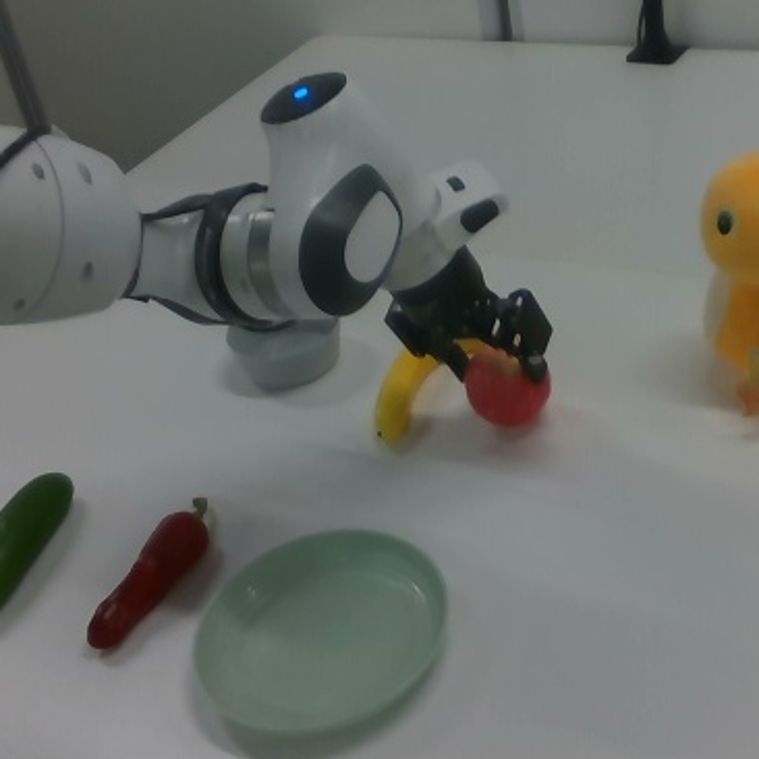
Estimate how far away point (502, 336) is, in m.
1.07
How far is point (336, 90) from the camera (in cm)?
89.5
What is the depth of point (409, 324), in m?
1.11
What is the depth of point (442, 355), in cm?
112.5
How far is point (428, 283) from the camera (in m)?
1.01
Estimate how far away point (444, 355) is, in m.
1.13
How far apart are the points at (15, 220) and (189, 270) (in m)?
0.27
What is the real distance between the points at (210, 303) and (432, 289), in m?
0.18
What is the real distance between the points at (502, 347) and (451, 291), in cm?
8.4
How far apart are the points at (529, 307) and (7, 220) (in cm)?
49.8
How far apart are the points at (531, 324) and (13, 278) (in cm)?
48.9
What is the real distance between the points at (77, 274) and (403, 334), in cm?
46.3
